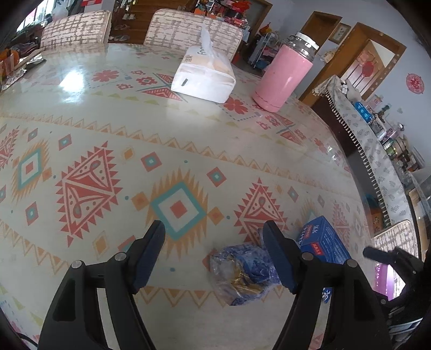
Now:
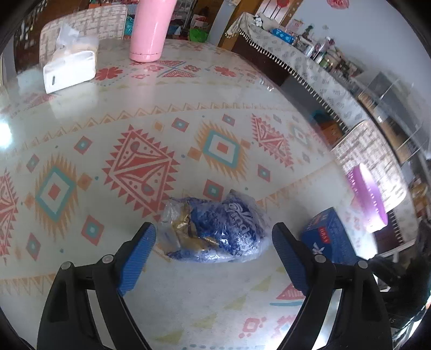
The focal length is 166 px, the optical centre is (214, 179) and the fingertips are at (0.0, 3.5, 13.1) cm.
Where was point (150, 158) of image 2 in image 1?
[271, 218]
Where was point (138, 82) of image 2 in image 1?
[262, 132]
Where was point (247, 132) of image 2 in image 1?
[329, 216]
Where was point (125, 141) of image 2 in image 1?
[255, 193]
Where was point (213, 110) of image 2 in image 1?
[313, 188]
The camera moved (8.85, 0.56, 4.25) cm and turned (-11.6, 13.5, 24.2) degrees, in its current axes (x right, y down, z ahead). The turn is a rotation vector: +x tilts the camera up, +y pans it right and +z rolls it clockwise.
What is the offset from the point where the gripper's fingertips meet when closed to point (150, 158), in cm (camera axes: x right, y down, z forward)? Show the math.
Same point in image 1: (271, 218)
Lens distortion: too large to triangulate
Depth ~ 15.0 cm
Right of the camera ~ -6.1 cm
Down from the camera ~ -2.0 cm
From the fingertips = (right, down, depth) - fingertips = (-6.1, -2.0, 15.0) - (0.0, 3.5, 13.1) = (-6.1, -5.5, 1.9) cm
If I closed now, would that point be between the fingertips? no
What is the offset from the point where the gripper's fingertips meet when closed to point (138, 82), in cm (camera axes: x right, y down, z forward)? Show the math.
Same point in image 1: (262, 132)
Lens distortion: too large to triangulate
Depth ~ 20.4 cm
Right of the camera ~ -11.8 cm
Down from the camera ~ -14.9 cm
From the fingertips = (right, down, depth) - fingertips = (-11.8, -14.9, 20.4) - (0.0, 3.5, 13.1) = (-11.8, -18.4, 7.3) cm
If I closed now, would that point be between the fingertips? no
